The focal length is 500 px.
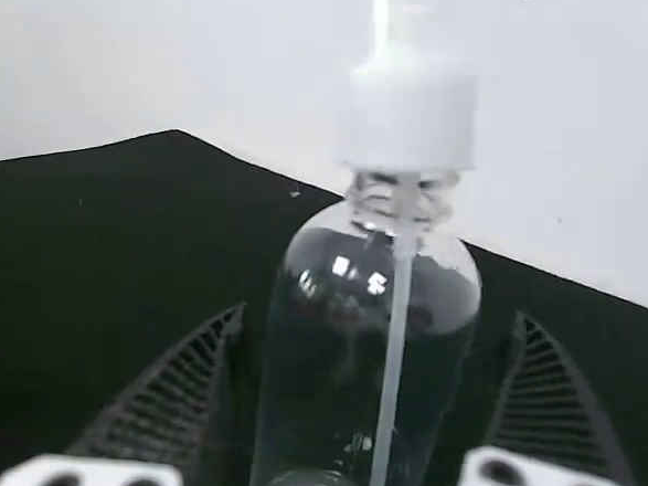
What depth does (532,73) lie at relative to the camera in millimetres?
318

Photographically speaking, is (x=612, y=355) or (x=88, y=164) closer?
(x=612, y=355)

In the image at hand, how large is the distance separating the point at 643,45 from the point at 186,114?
14.70 inches

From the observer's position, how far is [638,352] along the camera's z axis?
26.2 centimetres

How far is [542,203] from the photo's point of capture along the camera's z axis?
0.341 m

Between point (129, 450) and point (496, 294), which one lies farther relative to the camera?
point (496, 294)

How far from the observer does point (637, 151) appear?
0.299 m

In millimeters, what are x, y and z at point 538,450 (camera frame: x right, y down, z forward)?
(35, 34, 85)

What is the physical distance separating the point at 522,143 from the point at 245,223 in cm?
19.2

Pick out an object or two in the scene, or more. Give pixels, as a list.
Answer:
- topped bottle (359,335)

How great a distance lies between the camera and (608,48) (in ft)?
0.951

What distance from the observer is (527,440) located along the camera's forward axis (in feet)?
0.283

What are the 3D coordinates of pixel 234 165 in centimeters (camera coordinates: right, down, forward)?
(-7.5, -6.6, 41.8)

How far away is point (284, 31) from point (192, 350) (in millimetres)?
349

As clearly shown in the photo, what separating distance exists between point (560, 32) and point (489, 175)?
0.321 ft

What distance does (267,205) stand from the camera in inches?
14.16

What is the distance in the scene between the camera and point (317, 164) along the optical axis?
42.4 centimetres

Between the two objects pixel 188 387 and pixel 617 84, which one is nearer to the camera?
pixel 188 387
